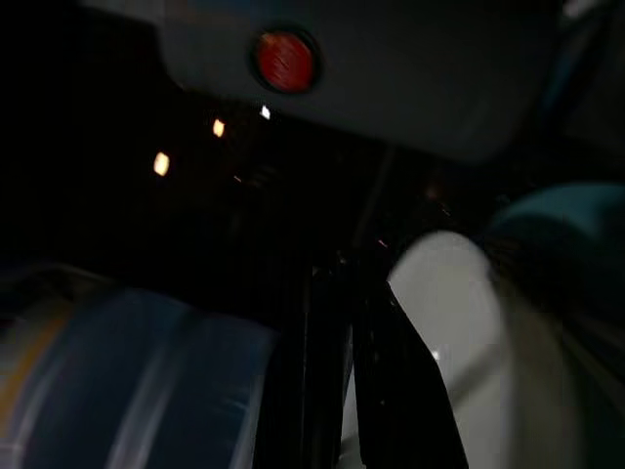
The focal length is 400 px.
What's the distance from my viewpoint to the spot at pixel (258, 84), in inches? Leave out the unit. 10.0
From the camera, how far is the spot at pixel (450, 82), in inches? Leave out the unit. 9.5
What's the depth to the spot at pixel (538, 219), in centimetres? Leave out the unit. 18.3
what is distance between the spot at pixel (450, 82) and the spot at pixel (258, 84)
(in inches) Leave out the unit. 4.7
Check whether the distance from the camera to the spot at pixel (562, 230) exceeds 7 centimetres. Yes.
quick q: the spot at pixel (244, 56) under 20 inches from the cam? Yes.
